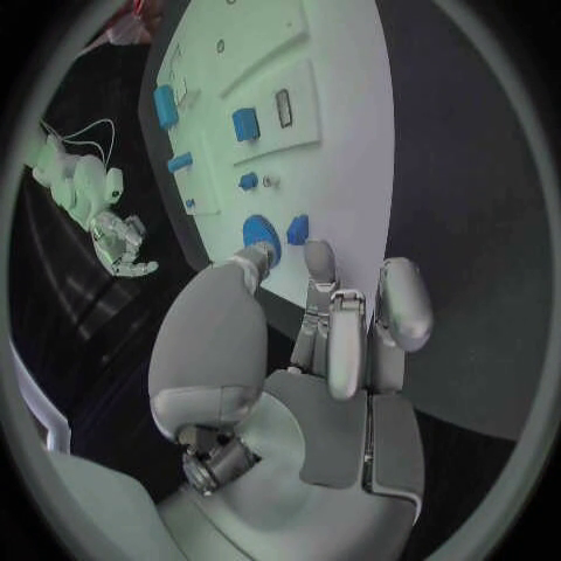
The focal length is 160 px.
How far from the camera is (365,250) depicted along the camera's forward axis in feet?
0.430

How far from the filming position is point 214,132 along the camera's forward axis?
6.20 inches

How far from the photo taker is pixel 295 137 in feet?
0.354

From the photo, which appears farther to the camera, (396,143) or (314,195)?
(314,195)

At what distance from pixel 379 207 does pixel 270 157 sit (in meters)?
0.108

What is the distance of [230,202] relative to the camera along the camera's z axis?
8.57 inches

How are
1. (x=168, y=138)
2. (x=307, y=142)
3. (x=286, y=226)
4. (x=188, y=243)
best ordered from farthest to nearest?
(x=188, y=243), (x=168, y=138), (x=286, y=226), (x=307, y=142)

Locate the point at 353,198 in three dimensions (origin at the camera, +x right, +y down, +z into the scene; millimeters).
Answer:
(58, -54, 114)

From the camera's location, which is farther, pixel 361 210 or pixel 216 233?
pixel 216 233

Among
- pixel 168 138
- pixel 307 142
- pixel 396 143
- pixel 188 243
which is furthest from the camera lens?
pixel 188 243

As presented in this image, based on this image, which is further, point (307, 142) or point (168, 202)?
point (168, 202)

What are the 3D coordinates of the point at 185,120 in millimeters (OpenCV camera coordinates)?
(-158, -210, 178)

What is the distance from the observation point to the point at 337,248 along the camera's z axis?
14.9 cm

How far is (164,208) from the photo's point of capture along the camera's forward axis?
20.67 inches

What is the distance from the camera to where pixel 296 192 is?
0.474ft

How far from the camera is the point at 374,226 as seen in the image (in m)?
0.114

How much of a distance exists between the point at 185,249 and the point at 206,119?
532 millimetres

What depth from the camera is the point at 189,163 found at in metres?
0.201

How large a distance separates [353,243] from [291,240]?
0.057 m

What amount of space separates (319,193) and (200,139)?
0.192 m

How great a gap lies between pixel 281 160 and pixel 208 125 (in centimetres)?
12.1

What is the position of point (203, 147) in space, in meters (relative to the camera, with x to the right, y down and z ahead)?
(-0.114, -0.156, 0.182)

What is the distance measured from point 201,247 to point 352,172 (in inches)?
16.56
